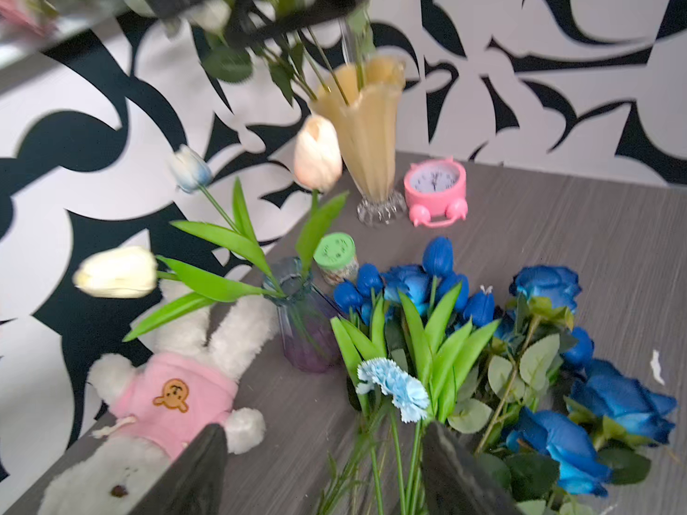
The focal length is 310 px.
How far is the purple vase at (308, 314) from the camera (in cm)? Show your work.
Actual size ~ 7.2 cm
Edge pixels: (279, 321), (336, 308)
Size in pixels = sqrt((336 - 279)**2 + (321 - 308)**2) = 58 px
Distance from the camera = focal length * actual size / size in pixels = 310 * 7.2 / 58 = 38.5 cm
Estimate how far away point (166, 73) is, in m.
0.448
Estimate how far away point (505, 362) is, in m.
0.306
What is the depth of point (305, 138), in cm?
20.2
